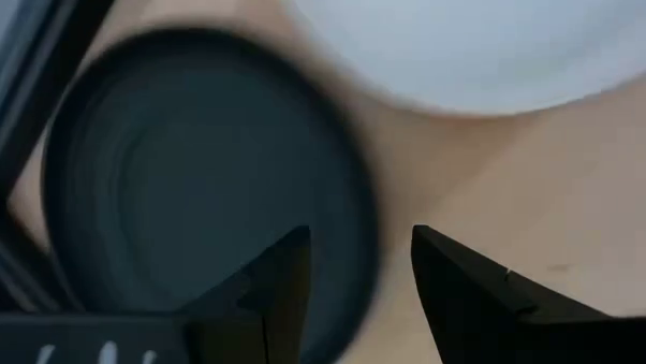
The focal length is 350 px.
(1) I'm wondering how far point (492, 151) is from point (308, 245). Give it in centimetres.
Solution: 10.2 cm
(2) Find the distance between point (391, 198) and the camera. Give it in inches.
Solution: 6.7 in
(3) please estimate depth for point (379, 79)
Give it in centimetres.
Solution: 16.2 cm
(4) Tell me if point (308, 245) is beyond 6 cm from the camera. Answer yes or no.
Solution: Yes
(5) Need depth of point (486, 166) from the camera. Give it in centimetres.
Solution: 15.7 cm
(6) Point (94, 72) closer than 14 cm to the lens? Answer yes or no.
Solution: No
